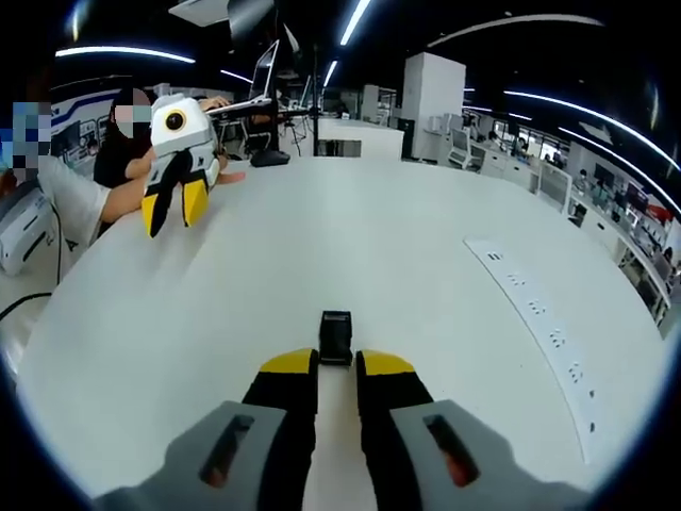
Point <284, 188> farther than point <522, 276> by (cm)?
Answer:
16.4
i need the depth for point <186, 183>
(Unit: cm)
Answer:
17.3
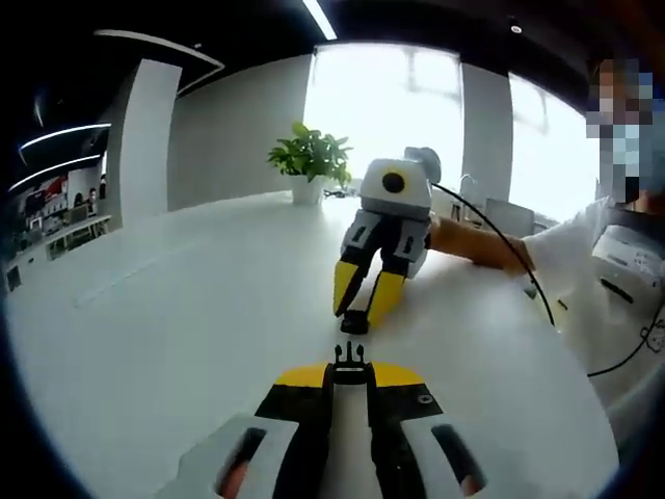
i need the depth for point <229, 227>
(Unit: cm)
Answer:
49.8
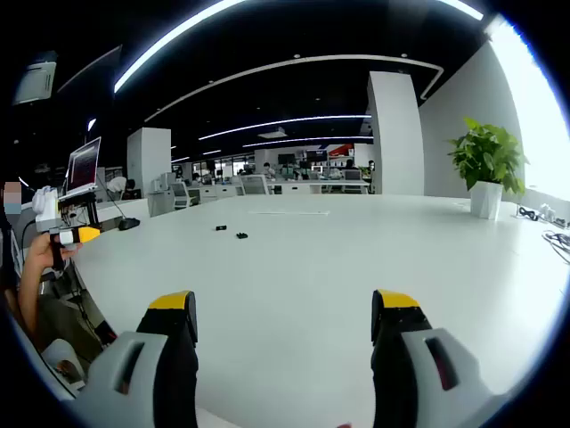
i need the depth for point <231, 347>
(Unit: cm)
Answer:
12.5
